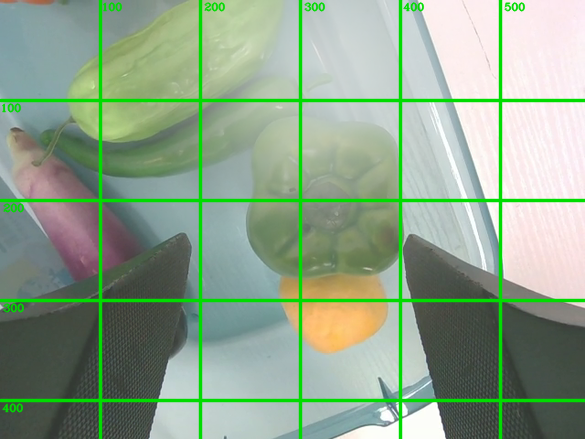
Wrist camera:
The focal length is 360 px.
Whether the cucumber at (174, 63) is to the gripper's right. No
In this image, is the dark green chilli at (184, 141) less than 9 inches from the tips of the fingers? Yes
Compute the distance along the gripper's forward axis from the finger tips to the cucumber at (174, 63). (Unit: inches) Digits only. 3.7
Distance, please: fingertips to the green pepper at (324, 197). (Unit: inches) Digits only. 1.2
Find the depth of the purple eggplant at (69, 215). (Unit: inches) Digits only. 8.4
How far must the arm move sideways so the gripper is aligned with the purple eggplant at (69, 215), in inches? left 5.3
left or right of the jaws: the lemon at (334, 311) right
